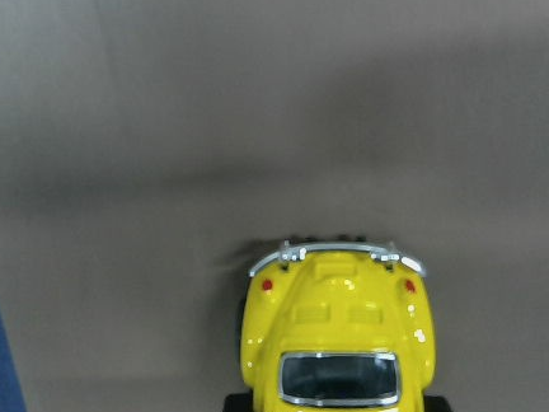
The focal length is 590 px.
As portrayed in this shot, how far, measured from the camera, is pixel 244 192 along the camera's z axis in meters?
0.147

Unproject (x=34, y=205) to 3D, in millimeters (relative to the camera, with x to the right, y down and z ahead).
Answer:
(-62, 0, 154)

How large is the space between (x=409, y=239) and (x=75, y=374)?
102 millimetres

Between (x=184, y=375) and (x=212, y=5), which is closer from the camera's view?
(x=212, y=5)

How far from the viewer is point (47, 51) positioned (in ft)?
0.462

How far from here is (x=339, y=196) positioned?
5.69 inches

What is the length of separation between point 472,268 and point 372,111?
47 millimetres

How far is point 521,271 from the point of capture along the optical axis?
14.5 centimetres

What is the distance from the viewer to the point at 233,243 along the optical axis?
0.151 m

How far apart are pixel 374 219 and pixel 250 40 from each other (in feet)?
0.170

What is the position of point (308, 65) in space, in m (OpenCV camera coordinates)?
(0.008, -0.032, 0.135)

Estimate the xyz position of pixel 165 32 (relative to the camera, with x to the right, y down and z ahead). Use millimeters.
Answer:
(-25, -40, 137)

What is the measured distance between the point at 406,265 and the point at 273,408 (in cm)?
4.8

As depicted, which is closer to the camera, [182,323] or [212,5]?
[212,5]

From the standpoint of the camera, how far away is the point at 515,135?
0.444ft

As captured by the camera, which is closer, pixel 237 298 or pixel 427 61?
pixel 427 61

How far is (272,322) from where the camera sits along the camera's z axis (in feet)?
0.452

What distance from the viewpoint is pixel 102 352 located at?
6.54 inches

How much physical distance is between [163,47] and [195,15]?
0.010 m

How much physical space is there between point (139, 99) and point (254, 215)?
3.9 cm

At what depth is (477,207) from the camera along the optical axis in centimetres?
14.2
